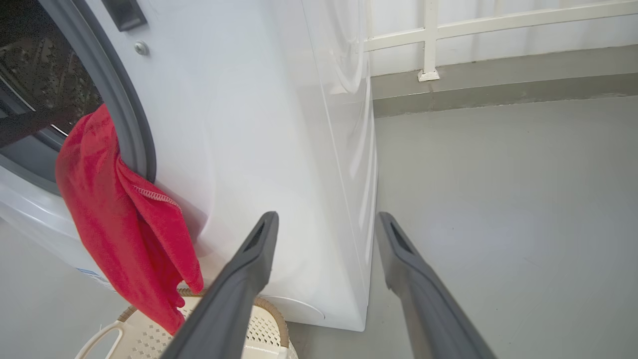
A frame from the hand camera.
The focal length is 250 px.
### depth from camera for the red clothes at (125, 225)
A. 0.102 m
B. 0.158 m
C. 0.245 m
C. 0.245 m

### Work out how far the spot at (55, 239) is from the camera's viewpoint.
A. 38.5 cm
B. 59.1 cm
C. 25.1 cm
A. 38.5 cm

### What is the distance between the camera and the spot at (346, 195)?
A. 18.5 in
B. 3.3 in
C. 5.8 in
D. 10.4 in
D. 10.4 in

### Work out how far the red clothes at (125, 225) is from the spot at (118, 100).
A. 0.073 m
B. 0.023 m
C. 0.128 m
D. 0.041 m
C. 0.128 m

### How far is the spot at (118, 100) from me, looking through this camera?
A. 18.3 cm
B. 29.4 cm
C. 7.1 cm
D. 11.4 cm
A. 18.3 cm

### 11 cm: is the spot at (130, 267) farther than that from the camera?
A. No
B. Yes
B. Yes

